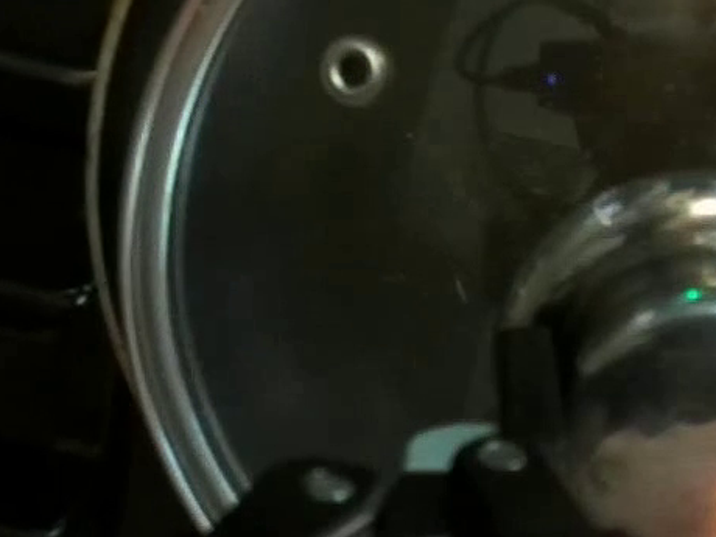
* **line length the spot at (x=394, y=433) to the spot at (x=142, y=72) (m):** 0.075
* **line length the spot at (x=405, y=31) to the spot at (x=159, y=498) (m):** 0.178
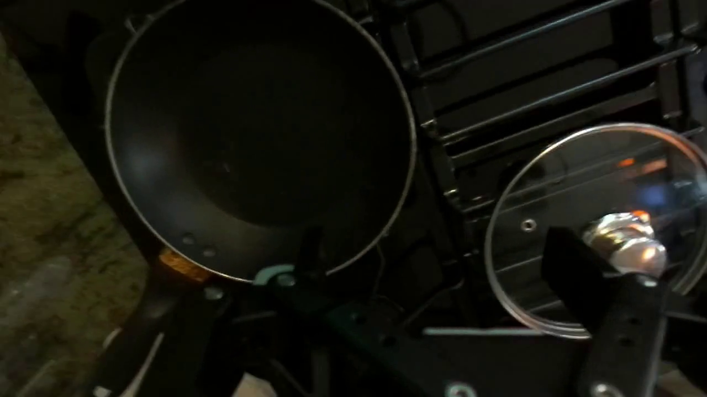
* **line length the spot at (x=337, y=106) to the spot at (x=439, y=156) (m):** 0.101
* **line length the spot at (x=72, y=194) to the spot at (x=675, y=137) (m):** 0.520
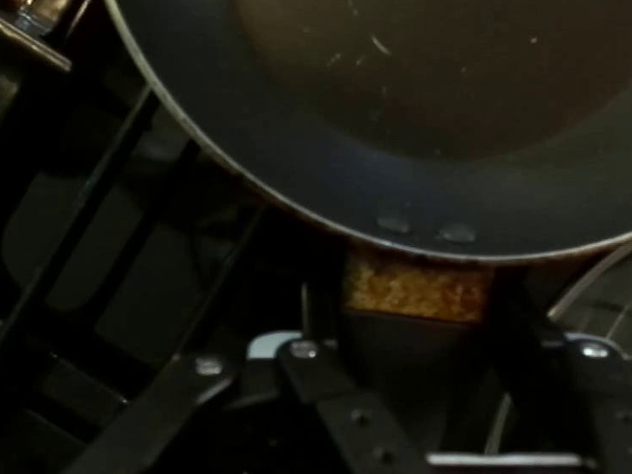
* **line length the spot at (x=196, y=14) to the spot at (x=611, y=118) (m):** 0.116
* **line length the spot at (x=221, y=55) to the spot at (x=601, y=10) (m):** 0.107
